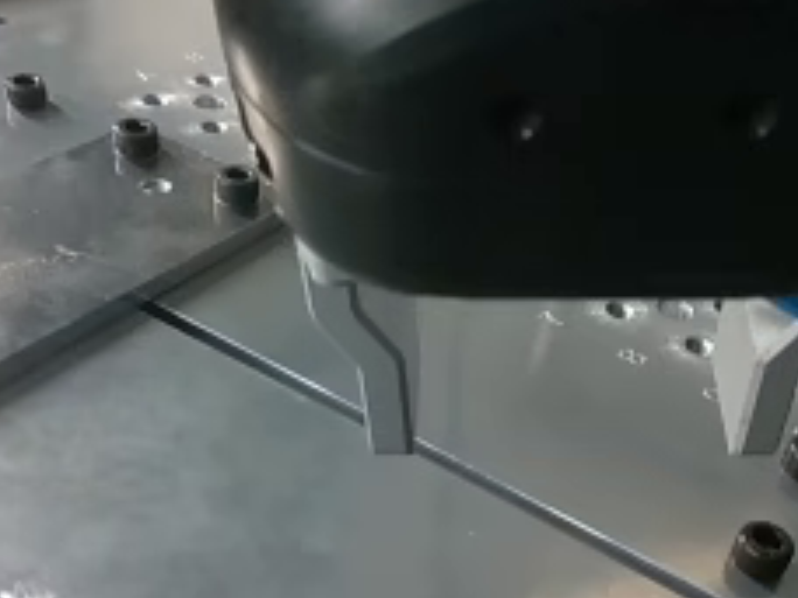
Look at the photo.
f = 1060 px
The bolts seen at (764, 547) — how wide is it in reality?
10mm
